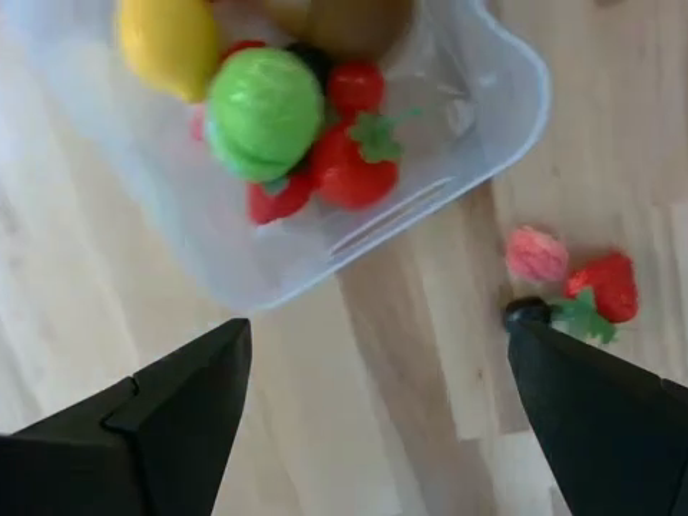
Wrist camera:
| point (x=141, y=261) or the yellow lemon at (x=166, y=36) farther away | Point (x=141, y=261) |
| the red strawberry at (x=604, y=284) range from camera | 0.203 metres |
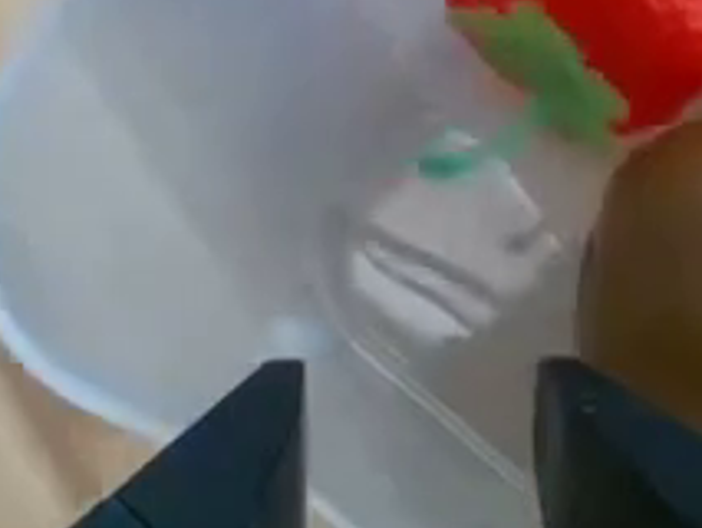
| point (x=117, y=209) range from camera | 0.183 metres |
